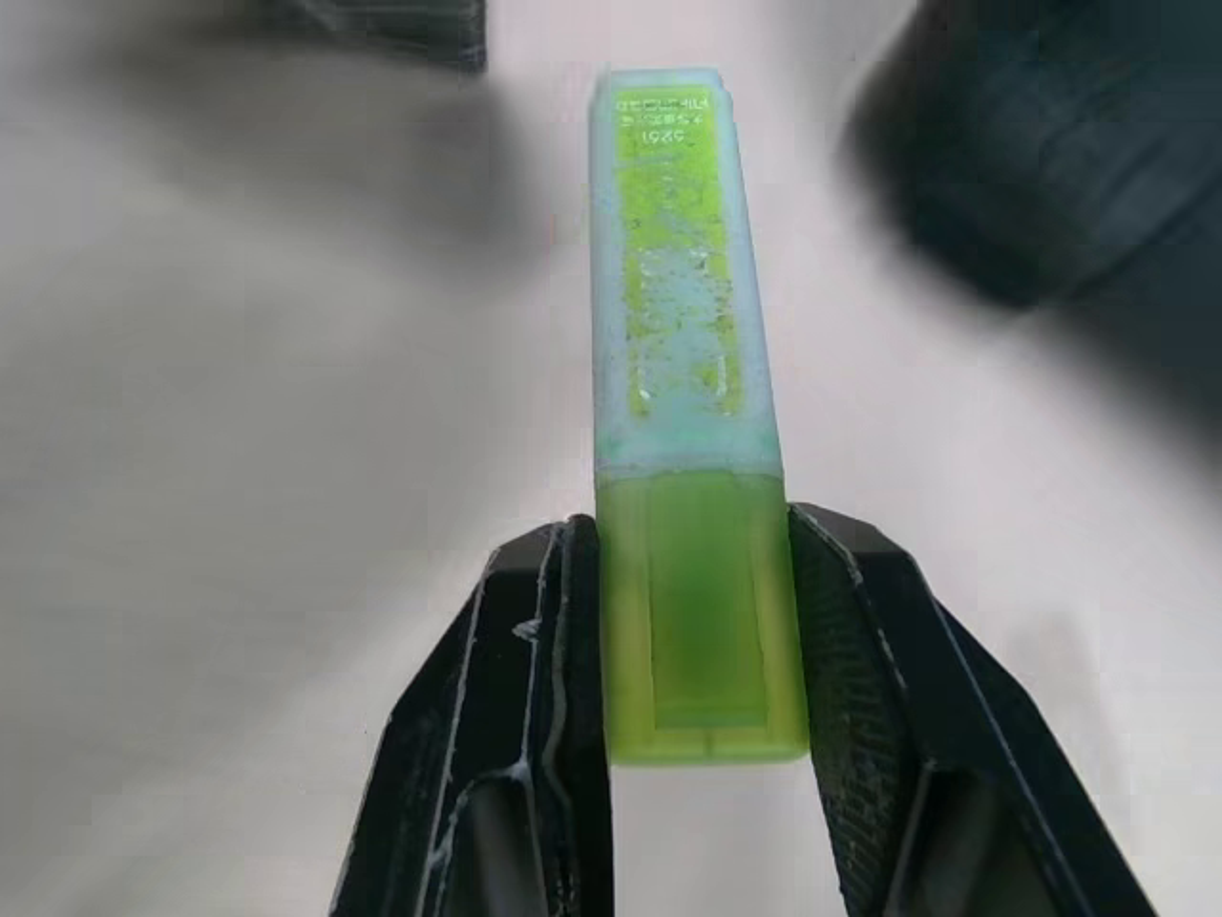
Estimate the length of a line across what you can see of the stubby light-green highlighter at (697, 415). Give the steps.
Real size ≈ 2.2 cm
Opposite edges: (596, 420), (773, 412)
Size in pixels = √((773 − 596)² + (420 − 412)²) = 177 px
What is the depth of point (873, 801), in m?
0.064
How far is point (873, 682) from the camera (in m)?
0.064
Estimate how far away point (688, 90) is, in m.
0.117
